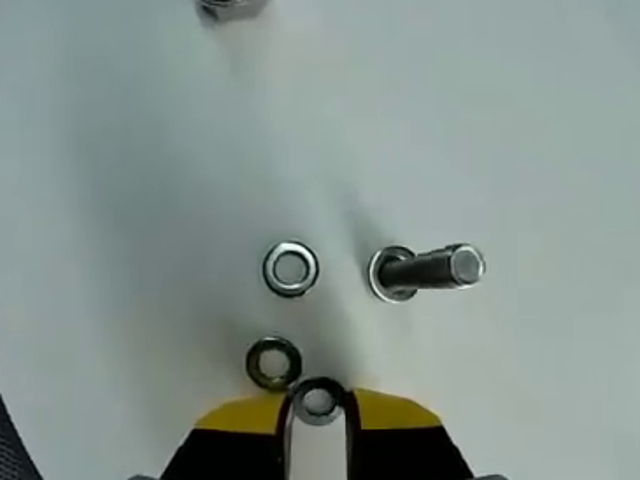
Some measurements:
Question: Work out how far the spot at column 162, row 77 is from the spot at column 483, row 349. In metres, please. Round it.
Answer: It comes to 0.17 metres.

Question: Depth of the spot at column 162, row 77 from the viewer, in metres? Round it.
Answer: Close to 0.14 metres.

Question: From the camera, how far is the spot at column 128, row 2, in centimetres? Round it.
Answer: Depth: 14 centimetres.

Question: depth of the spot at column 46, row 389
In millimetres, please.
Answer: About 115 millimetres.

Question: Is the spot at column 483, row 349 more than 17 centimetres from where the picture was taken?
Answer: nope

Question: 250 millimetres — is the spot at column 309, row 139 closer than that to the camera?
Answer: yep

